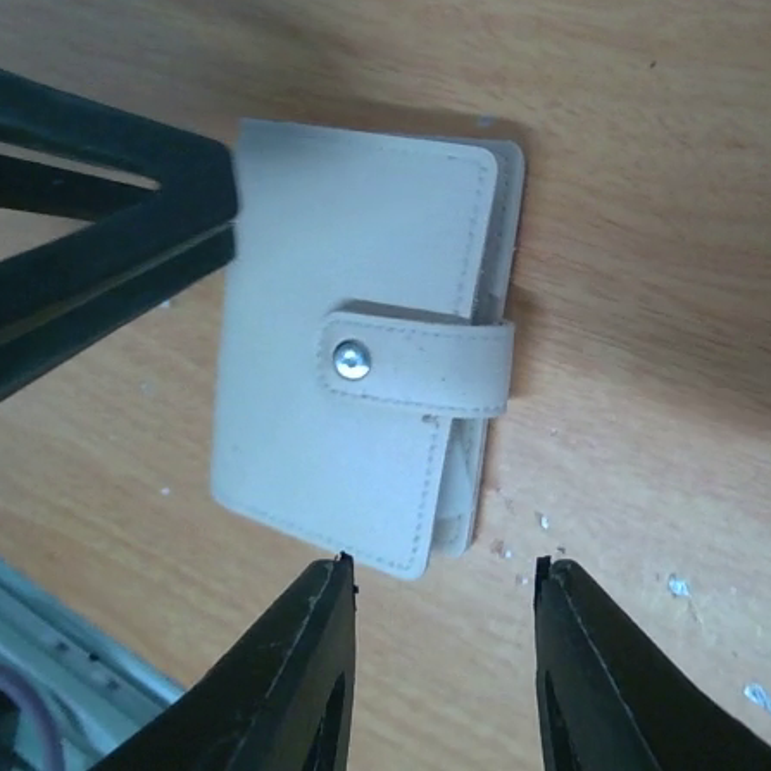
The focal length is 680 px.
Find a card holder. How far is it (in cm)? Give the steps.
Pixel: (366, 352)
Opposite edges: (350, 552), (383, 136)
Apparent size = sqrt((383 - 350)**2 + (552 - 136)**2) = 417 px
Physical size ~ 10.2 cm
Depth = focal length * physical size / apparent size = 680 * 10.2 / 417 = 16.6 cm
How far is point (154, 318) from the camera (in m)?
0.212
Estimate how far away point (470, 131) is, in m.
0.163
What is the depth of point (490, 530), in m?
0.174
